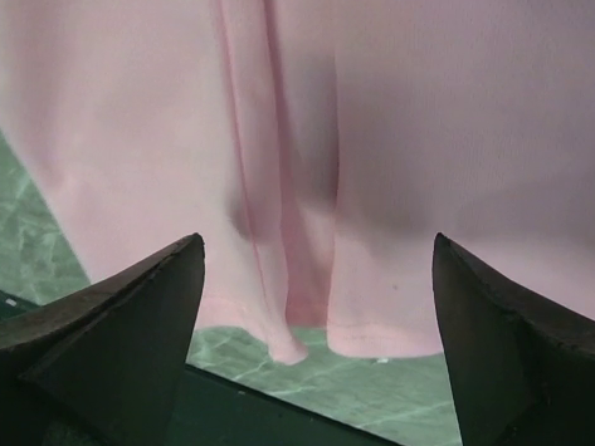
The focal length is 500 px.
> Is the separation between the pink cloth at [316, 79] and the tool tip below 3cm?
No.
